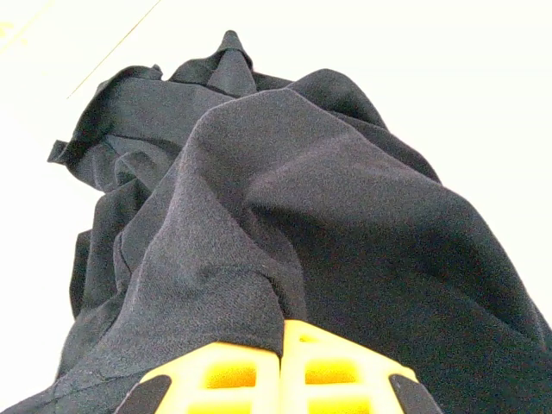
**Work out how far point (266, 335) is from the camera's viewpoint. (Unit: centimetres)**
7.8

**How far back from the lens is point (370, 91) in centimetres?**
26.2

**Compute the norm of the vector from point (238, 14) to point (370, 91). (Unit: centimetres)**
18.3

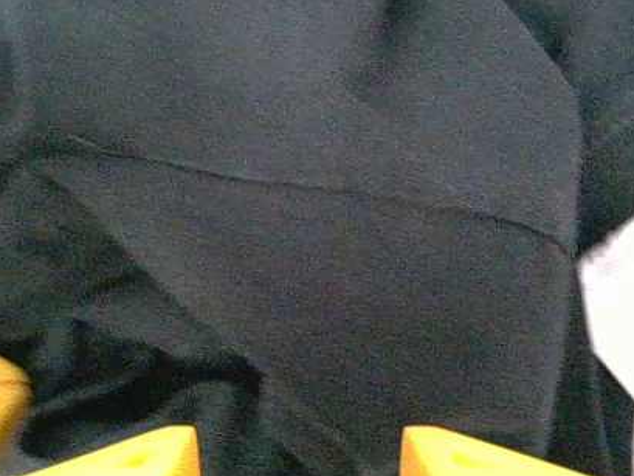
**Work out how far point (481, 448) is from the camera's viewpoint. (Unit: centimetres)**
8.3

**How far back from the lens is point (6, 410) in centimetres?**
14.5

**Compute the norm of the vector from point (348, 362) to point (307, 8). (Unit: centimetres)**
7.1

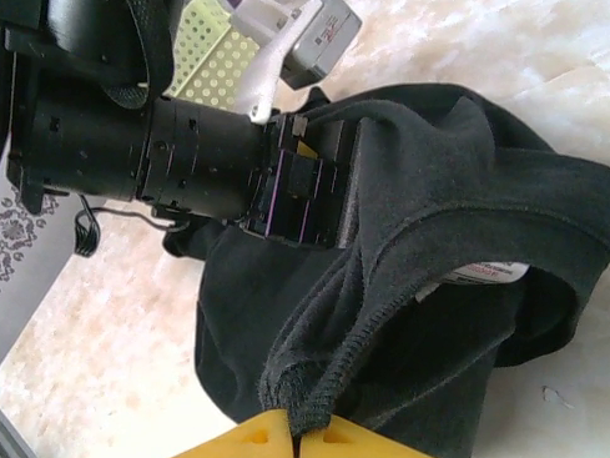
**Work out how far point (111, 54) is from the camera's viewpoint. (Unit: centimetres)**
18.6

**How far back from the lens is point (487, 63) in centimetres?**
41.4

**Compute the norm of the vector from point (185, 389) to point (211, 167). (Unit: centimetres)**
24.7

